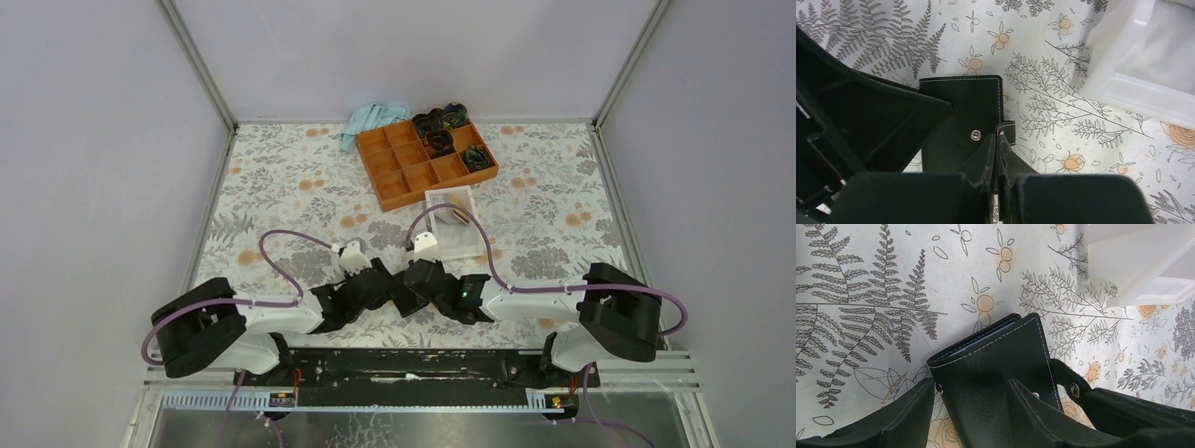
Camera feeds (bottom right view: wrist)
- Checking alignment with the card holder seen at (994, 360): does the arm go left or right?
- right
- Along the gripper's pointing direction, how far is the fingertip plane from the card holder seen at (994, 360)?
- about 0.011 m
